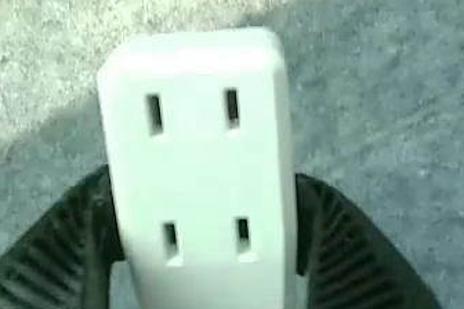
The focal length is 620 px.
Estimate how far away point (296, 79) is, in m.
0.26
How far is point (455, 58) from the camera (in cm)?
24.4
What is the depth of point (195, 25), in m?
0.27
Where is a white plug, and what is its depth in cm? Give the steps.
Position in the image: (192, 102)
Edge pixels: (113, 192), (293, 180)
Apparent span = sqrt((293 - 113)^2 + (192 - 180)^2) = 180 px
Physical span: about 3.2 cm
Distance = focal length * physical span / apparent span = 620 * 3.2 / 180 = 11.0 cm
